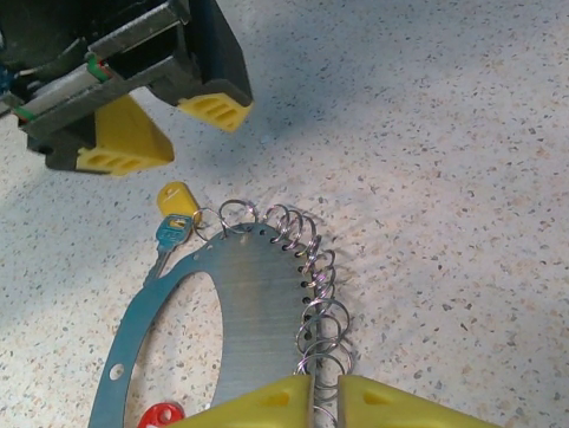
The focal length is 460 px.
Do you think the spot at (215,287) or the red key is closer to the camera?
the red key
